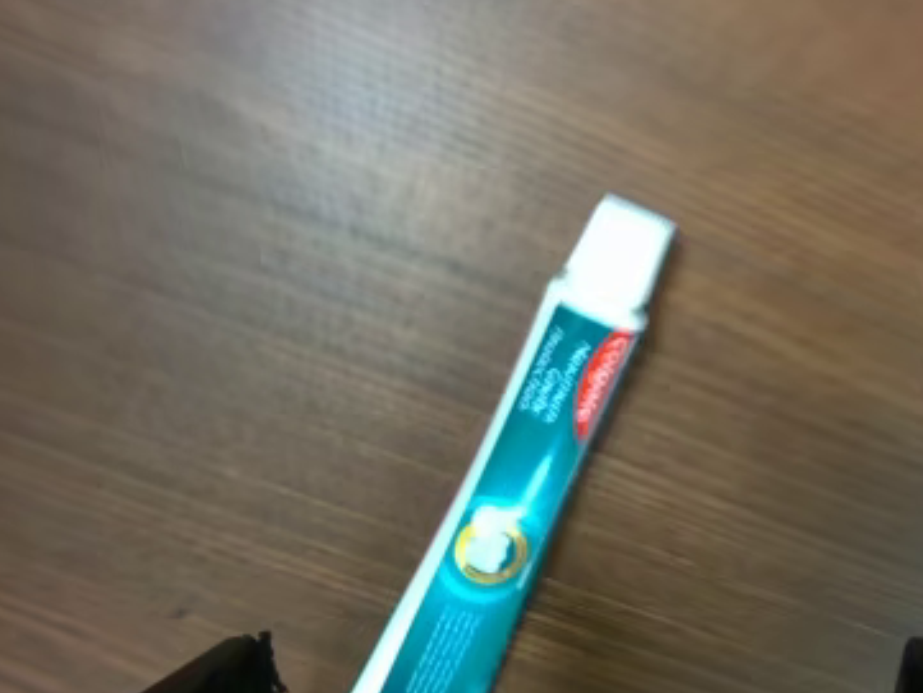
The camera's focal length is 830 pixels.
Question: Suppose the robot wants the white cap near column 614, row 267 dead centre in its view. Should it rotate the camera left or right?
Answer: Right

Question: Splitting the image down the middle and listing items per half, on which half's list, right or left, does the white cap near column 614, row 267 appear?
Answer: Right

